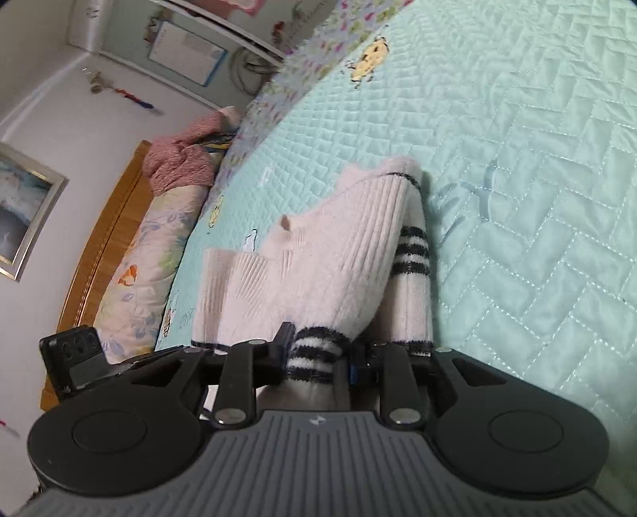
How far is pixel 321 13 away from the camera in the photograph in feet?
4.85

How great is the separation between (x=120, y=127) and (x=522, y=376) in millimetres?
2459

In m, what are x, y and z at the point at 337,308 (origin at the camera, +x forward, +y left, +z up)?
(0.114, -0.007, -0.018)

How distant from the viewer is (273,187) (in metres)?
0.44

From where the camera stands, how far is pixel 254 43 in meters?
1.73

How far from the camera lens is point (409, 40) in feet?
0.91

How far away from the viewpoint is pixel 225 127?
51.55 inches

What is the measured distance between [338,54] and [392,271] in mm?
559

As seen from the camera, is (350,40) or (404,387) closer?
(404,387)

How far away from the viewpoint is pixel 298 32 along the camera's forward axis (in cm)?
163.4

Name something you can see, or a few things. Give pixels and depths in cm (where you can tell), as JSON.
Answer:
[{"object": "sweater", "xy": [318, 254]}, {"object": "wooden headboard", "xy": [107, 238], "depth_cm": 137.3}, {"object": "pillow", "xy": [151, 259], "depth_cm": 98.8}]

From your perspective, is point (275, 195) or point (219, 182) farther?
point (219, 182)

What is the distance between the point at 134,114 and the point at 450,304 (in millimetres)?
2511

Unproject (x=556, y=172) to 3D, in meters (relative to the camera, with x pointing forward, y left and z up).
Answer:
(0.105, -0.114, 0.043)

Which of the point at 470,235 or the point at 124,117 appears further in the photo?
the point at 124,117

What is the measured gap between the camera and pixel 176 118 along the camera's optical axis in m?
2.02

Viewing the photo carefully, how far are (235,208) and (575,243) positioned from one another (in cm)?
59.7

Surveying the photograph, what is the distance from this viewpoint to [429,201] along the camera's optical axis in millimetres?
174
